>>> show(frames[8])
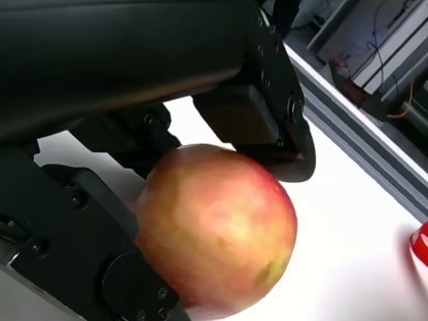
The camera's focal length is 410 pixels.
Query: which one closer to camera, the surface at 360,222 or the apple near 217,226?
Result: The apple near 217,226
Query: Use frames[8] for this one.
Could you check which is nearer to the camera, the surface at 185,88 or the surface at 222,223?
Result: The surface at 185,88
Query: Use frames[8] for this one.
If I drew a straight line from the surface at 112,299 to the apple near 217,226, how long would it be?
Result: 1.5 in
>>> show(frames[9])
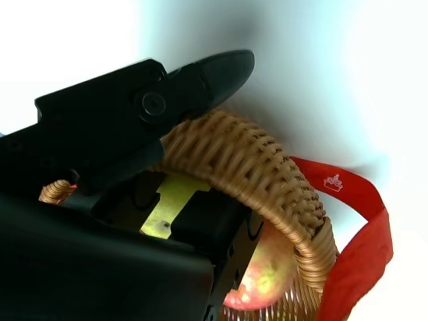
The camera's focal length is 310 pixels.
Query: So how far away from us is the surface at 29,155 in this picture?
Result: 2.7 in
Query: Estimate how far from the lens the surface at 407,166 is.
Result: 7.4 in
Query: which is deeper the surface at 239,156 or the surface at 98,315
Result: The surface at 239,156
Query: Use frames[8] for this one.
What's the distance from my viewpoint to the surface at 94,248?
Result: 3.6 in
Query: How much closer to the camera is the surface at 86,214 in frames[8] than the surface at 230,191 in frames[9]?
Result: 1.0 in
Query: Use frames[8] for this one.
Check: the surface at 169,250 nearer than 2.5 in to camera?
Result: No
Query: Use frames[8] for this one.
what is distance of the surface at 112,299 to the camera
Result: 3.7 in
